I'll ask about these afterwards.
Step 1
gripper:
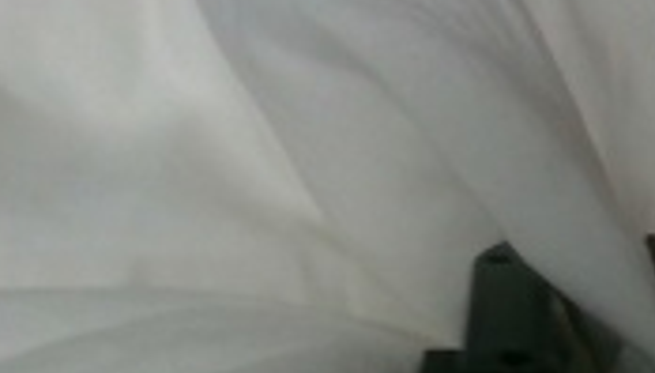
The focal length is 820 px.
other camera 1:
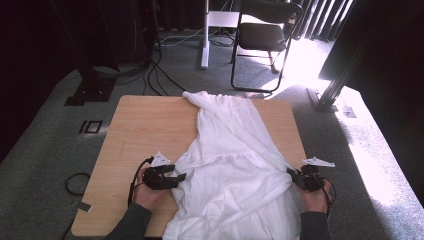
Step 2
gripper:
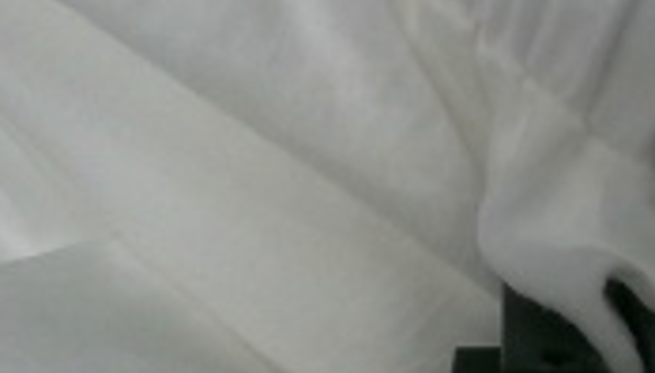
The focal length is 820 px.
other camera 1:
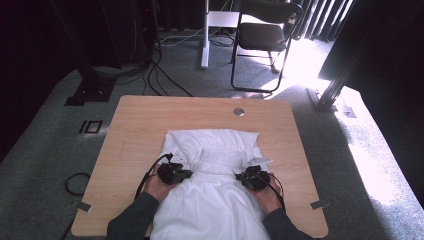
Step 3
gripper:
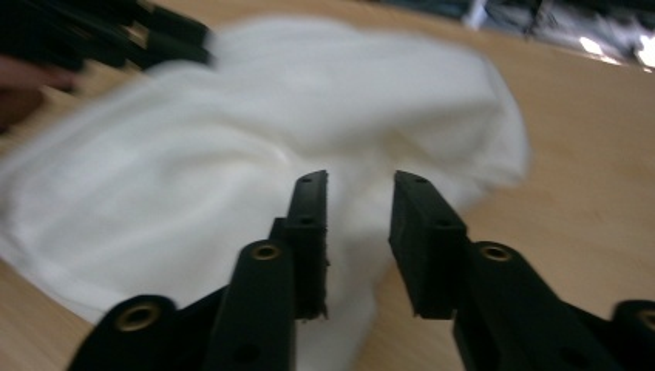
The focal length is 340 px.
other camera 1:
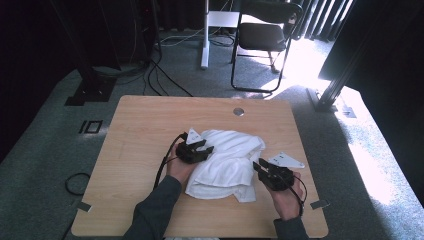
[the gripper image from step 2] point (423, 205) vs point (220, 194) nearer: point (423, 205)
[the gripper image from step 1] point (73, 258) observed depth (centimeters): 18
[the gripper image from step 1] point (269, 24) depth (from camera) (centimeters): 18
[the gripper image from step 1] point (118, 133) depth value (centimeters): 19
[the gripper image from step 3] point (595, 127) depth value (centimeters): 31
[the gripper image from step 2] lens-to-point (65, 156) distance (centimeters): 17
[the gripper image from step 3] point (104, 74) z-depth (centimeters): 37
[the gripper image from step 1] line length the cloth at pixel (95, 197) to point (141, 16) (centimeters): 4
